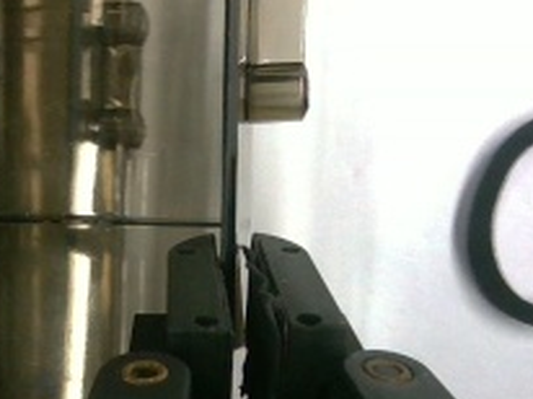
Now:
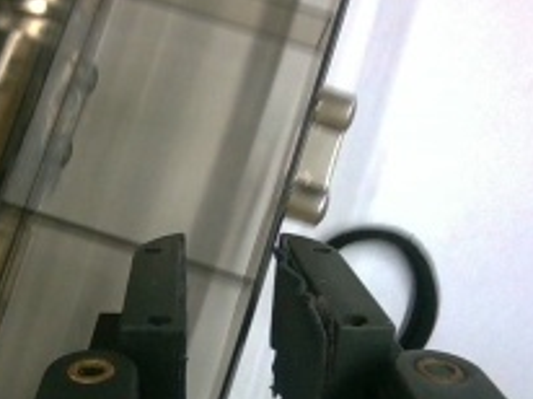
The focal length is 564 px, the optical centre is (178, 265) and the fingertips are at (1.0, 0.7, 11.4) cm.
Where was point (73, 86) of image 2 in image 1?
[117, 43]
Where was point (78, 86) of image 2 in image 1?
[125, 40]
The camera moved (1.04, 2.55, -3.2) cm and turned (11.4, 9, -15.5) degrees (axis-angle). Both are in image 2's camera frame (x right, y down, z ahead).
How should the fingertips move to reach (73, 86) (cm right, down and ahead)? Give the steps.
Same point in image 1: (117, 43)
Lens distortion: small
Without the rotation = (117, 43) rotated by (-11.4, -9, 15.5) degrees = (78, 141)
Disparity in y = 141 - 86 = 55 px
Pixels from centre = 141 - 265 = -124 px
Depth = (focal length * move down - pixels from centre * move ahead) / disparity = (564 * 2.55 - (-124) * (-3.2)) / 55 = (1438.2 - 396.8) / 55 = 1041.4 / 55 = 18.9 cm
Right of the camera = (x - centre x) * depth / focal length = (73 - 178) * 18.9 / 564 = -3.5 cm
Down from the camera = (y - centre y) * depth / focal length = (86 - 265) * 18.9 / 564 = -6.0 cm
From the fingertips = (right, down, depth) - fingertips = (-3.5, -6.0, 18.9) - (1.0, 0.7, 11.4) = (-4.5, -6.7, 7.5) cm
Between the fingers? no
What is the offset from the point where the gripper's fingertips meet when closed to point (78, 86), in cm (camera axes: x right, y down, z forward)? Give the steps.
Same point in image 1: (125, 40)
Lens distortion: small
Without the rotation = (125, 40) rotated by (-11.4, -9, 15.5) degrees = (86, 141)
Disparity in y = 141 - 86 = 55 px
Pixels from centre = 141 - 265 = -124 px
Depth = (focal length * move down - pixels from centre * move ahead) / disparity = (564 * 2.55 - (-124) * (-3.2)) / 55 = (1438.2 - 396.8) / 55 = 1041.4 / 55 = 18.9 cm
Right of the camera = (x - centre x) * depth / focal length = (78 - 178) * 18.9 / 564 = -3.4 cm
Down from the camera = (y - centre y) * depth / focal length = (86 - 265) * 18.9 / 564 = -6.0 cm
From the fingertips = (right, down, depth) - fingertips = (-3.4, -6.0, 18.9) - (1.0, 0.7, 11.4) = (-4.4, -6.7, 7.5) cm
Between the fingers? no
